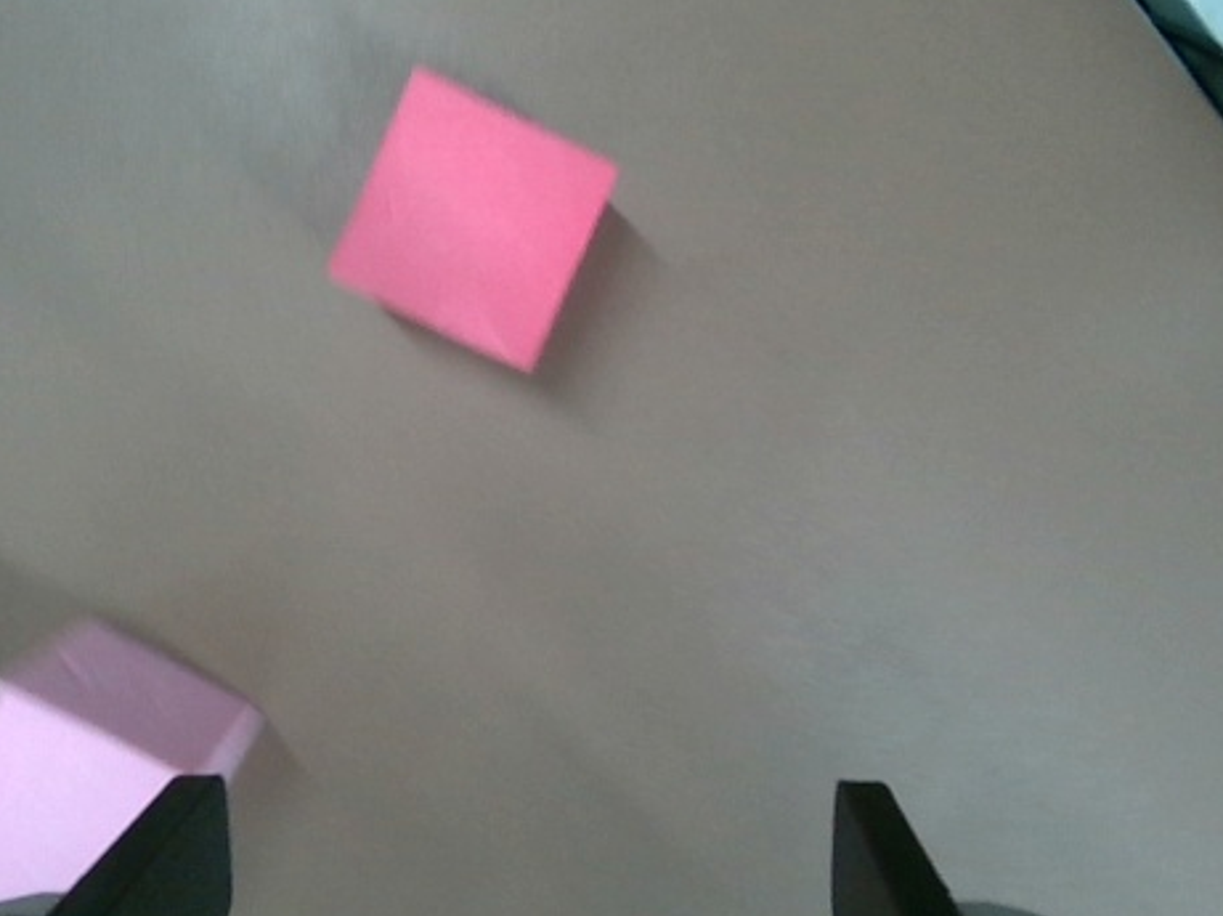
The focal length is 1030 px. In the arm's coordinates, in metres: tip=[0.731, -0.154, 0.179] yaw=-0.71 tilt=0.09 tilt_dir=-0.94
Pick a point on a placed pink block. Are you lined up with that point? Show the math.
Placed pink block: pixel (476, 213)
Where the gripper would land: (518, 579)
Error right in the image ≈ -0.009 m
Error up in the image ≈ 0.113 m
Image right, in the arm's axes = (cos(yaw), sin(yaw)) = (cos(-0.71), sin(-0.71)) = (0.758, -0.652)
Image up, in the arm's axes = (-sin(yaw), cos(yaw)) = (0.652, 0.758)
Move = error right × image right + error up × image up = -0.009 × (0.758, -0.652) + 0.113 × (0.652, 0.758) = (0.067, 0.092) m
Goal = tip + move = (0.731, -0.154) + (0.067, 0.092) = (0.798, -0.062) m
Distance to move = √(0.067² + 0.092²) = 0.114 m
Lined up (within 0.02 m)? 0.114 ≥ 0.02, so no
